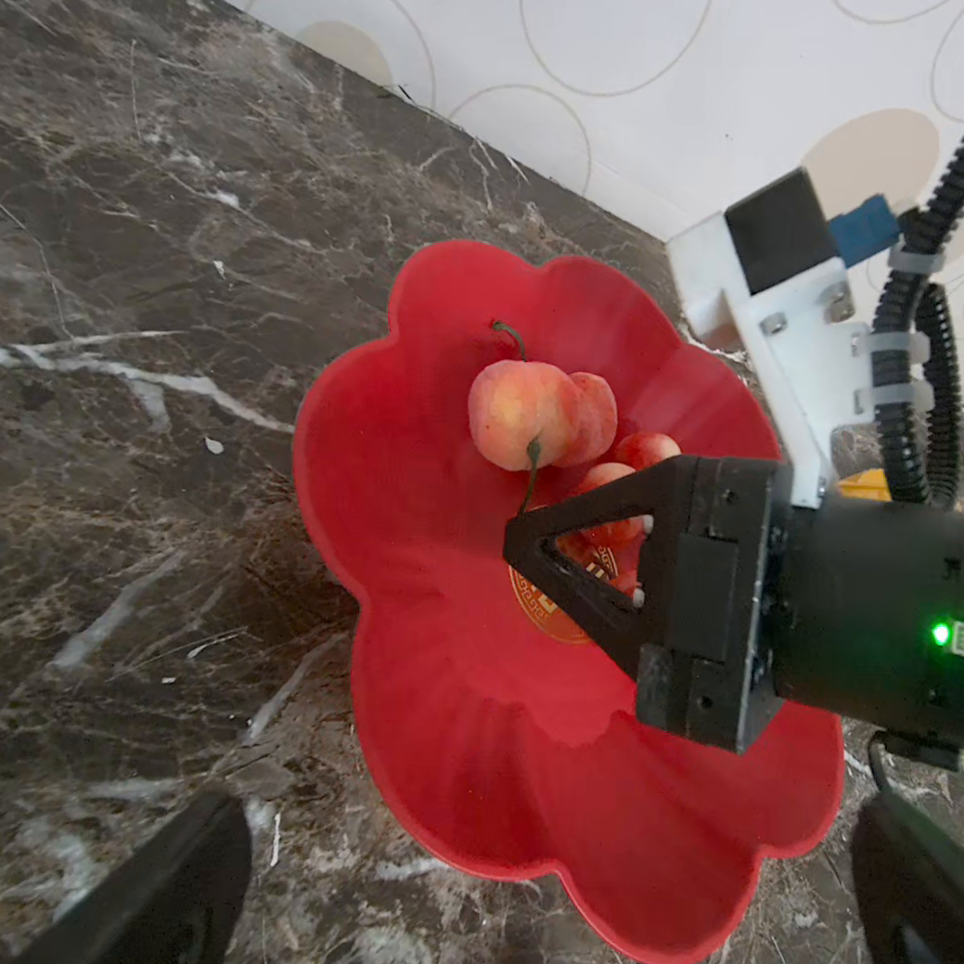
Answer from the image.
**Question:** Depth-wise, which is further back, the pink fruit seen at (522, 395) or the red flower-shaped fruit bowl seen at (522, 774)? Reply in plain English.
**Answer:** Of the pink fruit seen at (522, 395) and the red flower-shaped fruit bowl seen at (522, 774), the more remote from the camera is the pink fruit.

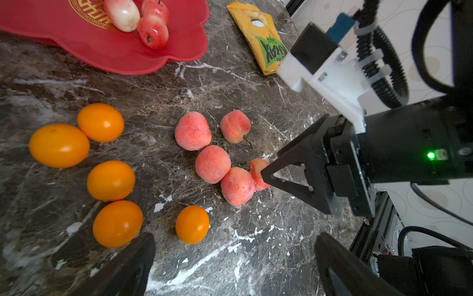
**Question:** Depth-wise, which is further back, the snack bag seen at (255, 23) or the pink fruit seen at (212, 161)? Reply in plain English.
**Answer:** Of the snack bag seen at (255, 23) and the pink fruit seen at (212, 161), the more remote from the camera is the snack bag.

